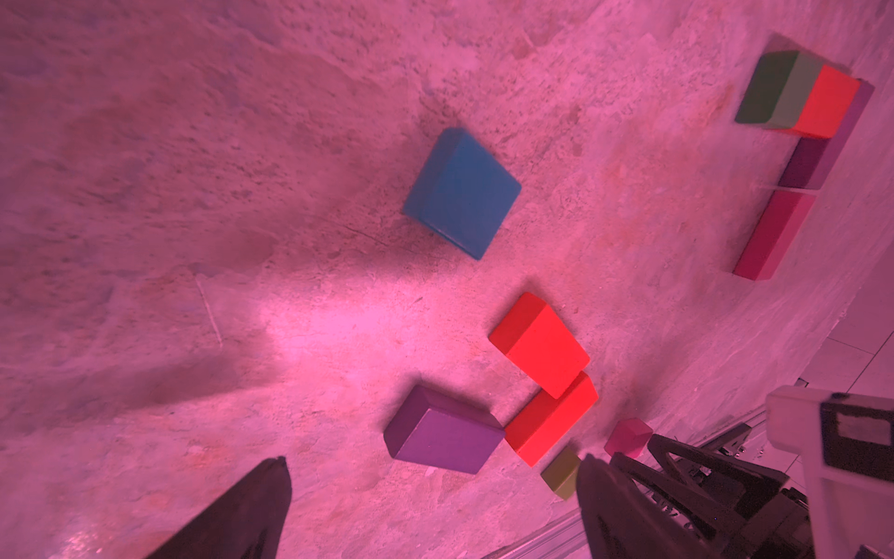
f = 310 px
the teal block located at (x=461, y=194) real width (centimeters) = 3.2
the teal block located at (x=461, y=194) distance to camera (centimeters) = 9.9
